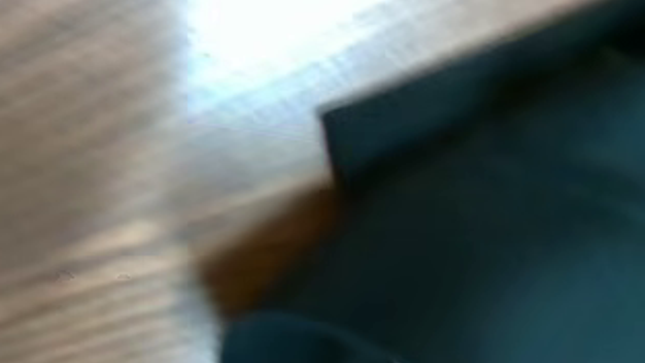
Prompt: Judging from the image, how far is pixel (77, 351) from pixel (141, 304)? [cm]
Response: 2.4

Prompt: What is the distance between pixel (99, 298) and pixel (343, 100), measured point to point? [cm]
Response: 9.4

Prompt: Can you measure pixel (194, 93) to pixel (297, 36)? [cm]
Response: 3.4

Prompt: What's the depth of pixel (99, 298) in this frame? [cm]
Response: 19.9

Prompt: Please report the distance between the lens and pixel (355, 64). [cm]
Response: 20.2

Prompt: Let me know the depth of pixel (141, 304). [cm]
Response: 20.2

